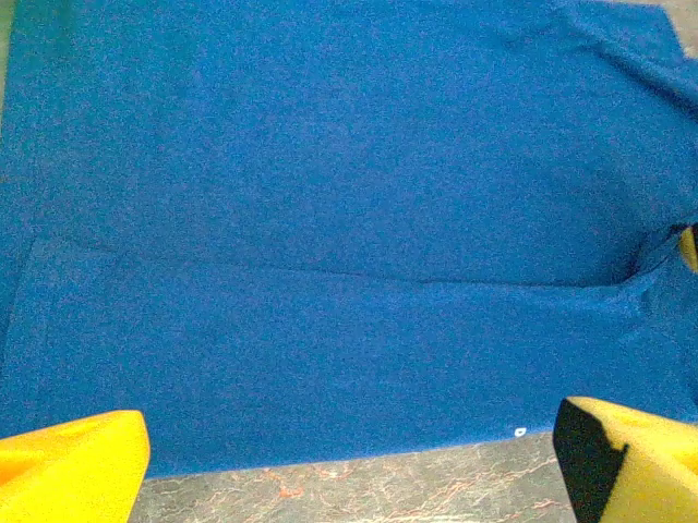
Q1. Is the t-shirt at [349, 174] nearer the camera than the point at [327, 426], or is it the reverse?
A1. the point at [327, 426]

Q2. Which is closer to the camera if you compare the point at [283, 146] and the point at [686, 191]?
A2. the point at [283, 146]

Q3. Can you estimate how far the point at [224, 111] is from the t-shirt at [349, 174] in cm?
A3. roughly 9.6 cm

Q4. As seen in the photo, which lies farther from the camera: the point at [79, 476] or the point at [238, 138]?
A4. the point at [238, 138]

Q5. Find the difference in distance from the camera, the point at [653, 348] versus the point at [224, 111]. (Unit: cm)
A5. roughly 5.4 cm

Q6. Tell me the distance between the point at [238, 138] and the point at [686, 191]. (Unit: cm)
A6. roughly 40.8 cm

